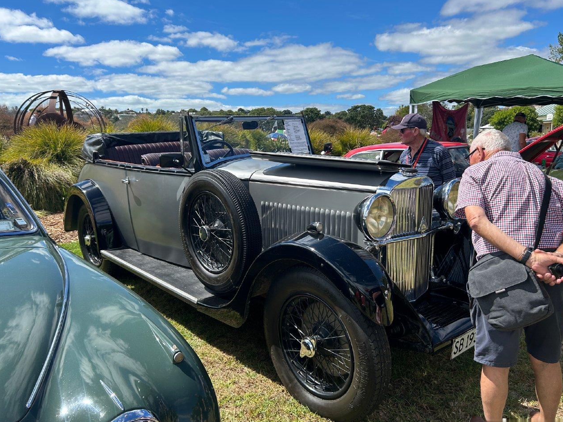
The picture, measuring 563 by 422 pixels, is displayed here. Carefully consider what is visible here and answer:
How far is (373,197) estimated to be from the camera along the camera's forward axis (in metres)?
2.54

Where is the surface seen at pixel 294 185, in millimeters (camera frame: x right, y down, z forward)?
(97, -188, 3074)

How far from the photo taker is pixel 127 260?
14.1 feet

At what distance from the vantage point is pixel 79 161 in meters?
10.2

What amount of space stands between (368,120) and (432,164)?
2546 centimetres

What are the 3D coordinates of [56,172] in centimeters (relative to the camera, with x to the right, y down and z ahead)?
(-492, -85, 944)

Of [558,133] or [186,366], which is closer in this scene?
[186,366]

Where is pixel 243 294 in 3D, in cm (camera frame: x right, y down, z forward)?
(-25, 56, 287)

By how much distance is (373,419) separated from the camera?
260cm

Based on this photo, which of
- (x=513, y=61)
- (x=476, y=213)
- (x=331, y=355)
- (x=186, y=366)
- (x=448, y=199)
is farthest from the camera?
(x=513, y=61)

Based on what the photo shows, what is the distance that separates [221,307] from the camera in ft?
9.99

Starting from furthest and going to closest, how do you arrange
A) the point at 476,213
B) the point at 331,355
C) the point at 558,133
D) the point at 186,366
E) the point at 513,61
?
the point at 513,61 > the point at 558,133 > the point at 331,355 > the point at 476,213 > the point at 186,366

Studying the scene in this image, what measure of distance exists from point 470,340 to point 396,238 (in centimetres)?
76

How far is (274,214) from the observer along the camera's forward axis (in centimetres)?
325

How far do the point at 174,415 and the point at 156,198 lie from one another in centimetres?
283

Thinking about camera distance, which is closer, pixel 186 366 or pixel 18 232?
pixel 186 366

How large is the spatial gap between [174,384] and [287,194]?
67.8 inches

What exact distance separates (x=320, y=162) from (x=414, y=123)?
1551 mm

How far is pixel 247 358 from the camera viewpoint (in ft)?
11.0

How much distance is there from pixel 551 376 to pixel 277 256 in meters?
1.63

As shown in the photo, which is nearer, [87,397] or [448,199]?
[87,397]

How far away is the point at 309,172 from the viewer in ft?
10.3

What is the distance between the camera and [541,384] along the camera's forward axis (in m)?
2.28
